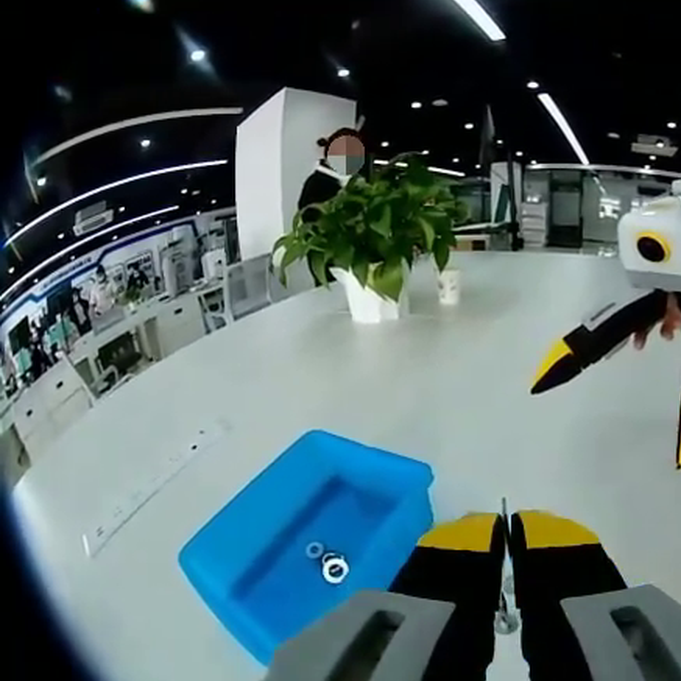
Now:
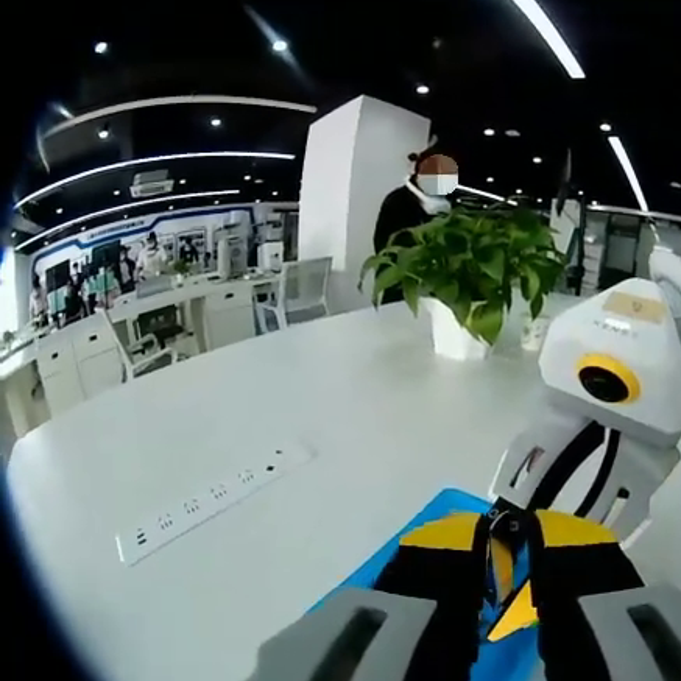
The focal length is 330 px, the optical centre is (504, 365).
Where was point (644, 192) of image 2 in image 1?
[582, 145]
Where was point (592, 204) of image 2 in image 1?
[532, 164]
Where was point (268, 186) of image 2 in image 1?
[206, 195]
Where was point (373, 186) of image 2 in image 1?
[304, 176]
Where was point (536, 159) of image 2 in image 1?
[468, 125]
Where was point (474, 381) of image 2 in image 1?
[384, 339]
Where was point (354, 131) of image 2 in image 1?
[280, 125]
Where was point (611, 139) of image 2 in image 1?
[541, 96]
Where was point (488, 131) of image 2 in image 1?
[415, 104]
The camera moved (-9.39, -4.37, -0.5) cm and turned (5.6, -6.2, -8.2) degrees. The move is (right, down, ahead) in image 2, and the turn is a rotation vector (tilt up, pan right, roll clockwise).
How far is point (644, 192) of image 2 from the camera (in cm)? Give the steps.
In image 1: (582, 145)
Lens distortion: too large to triangulate
Estimated depth ~ 482.1 cm
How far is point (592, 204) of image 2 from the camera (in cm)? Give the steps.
In image 1: (532, 164)
Lens distortion: too large to triangulate
Estimated depth ~ 512.3 cm
